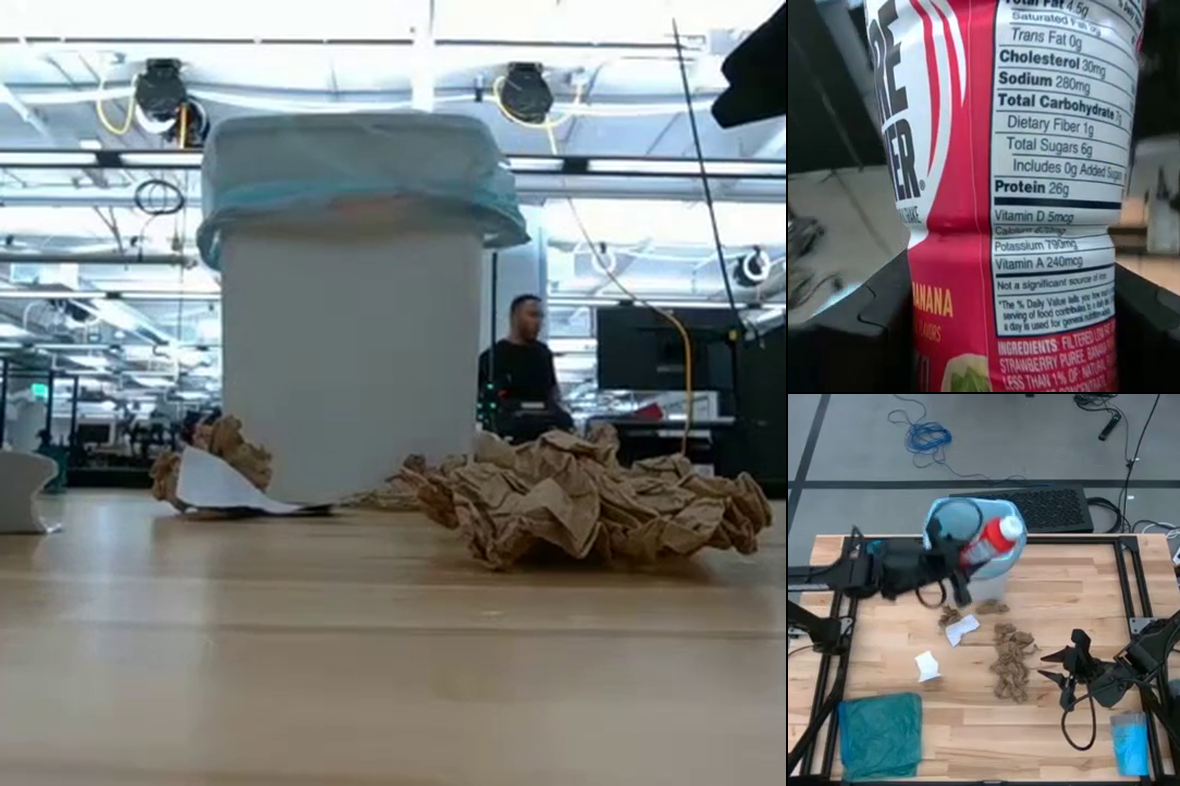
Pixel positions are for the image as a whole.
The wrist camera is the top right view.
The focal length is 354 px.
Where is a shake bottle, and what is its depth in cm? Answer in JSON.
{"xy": [948, 337], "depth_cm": 6.5}
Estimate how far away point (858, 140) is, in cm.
357.1
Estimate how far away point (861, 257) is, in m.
2.45
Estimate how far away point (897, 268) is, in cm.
8.4
